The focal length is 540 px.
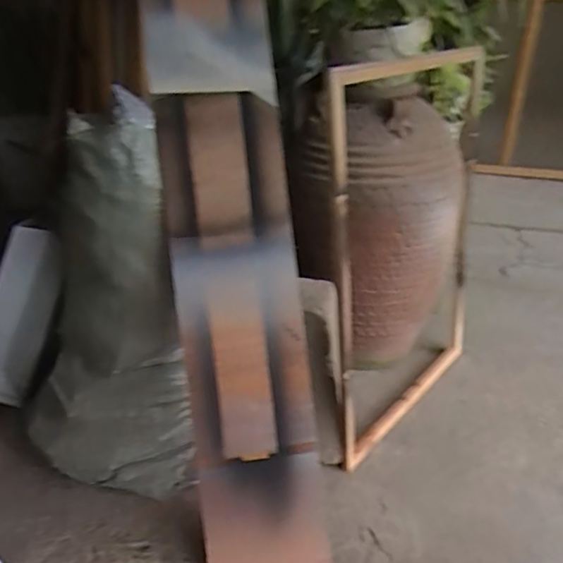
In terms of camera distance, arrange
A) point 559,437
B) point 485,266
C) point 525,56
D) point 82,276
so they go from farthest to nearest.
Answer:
point 525,56, point 485,266, point 559,437, point 82,276

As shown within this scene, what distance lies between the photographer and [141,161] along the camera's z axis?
2.605ft

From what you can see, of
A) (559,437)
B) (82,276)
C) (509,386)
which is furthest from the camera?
(509,386)

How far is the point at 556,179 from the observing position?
224.0 cm

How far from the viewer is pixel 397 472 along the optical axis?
0.978 m

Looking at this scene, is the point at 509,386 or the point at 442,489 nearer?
the point at 442,489

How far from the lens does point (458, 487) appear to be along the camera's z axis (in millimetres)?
956

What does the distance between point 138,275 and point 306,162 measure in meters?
0.411

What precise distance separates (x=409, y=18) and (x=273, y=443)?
0.770 metres

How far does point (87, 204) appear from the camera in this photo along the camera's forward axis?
85.4cm

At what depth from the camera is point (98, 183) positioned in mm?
803

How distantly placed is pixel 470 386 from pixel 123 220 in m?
0.832

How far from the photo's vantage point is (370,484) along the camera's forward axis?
0.946 meters

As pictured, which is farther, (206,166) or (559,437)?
(559,437)

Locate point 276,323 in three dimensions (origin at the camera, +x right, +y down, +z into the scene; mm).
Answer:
(-7, 62, 796)

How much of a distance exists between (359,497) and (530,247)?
1.286 metres

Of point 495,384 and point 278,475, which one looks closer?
point 278,475

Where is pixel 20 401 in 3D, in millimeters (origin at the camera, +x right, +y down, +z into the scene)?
(-543, 249, 1119)

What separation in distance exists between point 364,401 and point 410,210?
1.350ft

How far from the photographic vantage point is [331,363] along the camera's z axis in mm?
940

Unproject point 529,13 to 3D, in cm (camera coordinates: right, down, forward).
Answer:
(96.6, -104.3, 209.4)

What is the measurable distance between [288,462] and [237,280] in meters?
0.283

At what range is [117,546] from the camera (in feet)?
2.832
